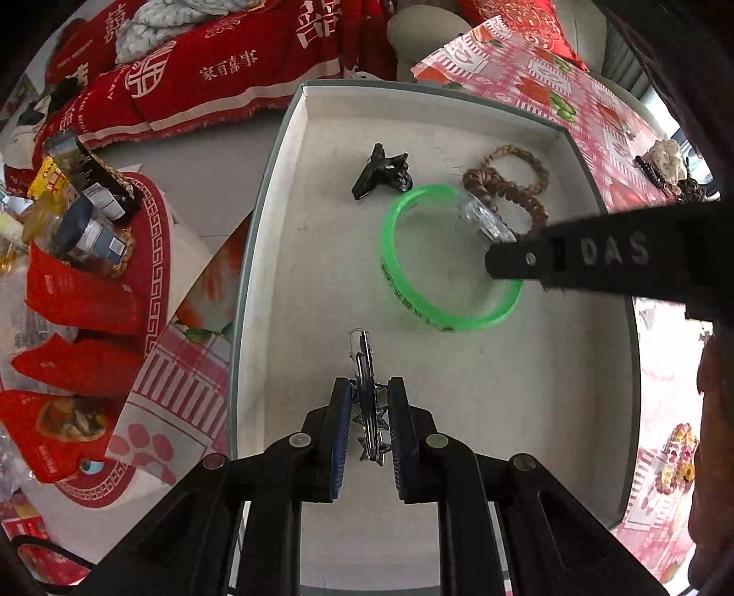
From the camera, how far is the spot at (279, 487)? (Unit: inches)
2.2 in

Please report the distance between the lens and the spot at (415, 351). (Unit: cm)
13.5 cm

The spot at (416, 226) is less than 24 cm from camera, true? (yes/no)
yes

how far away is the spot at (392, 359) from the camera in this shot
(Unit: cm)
13.4 cm

